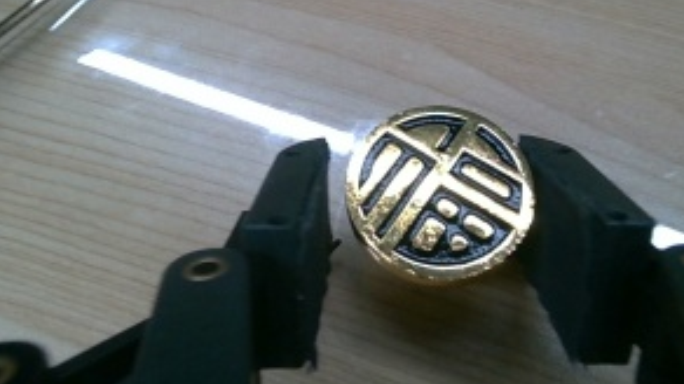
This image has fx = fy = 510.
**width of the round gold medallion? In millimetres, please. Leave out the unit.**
31

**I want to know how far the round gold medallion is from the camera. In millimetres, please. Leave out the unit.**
85

